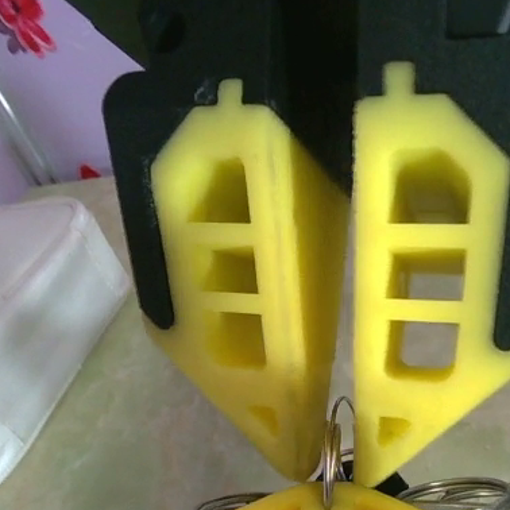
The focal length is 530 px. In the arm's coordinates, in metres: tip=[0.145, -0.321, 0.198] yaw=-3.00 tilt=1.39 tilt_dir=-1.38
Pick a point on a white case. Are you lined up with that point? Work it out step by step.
White case: pixel (4, 294)
Where the gripper would land, going straight down: (327, 476)
Gap right in the picture ≈ -0.263 m
Gap up in the picture ≈ 0.238 m
Picture right, in the arm's axes = (cos(yaw), sin(yaw)) = (cos(-3.00), sin(-3.00)) = (-0.990, -0.141)
Picture up, in the arm's axes = (-sin(yaw), cos(yaw)) = (0.141, -0.990)
Move = gap right × picture right + gap up × picture up = -0.263 × (-0.990, -0.141) + 0.238 × (0.141, -0.990) = (0.294, -0.199) m
Goal = tip + move = (0.145, -0.321) + (0.294, -0.199) = (0.439, -0.520) m
Length of the move = √(0.294² + (-0.199)²) = 0.355 m
Lined up (within 0.02 m)? 0.355 ≥ 0.02, so no
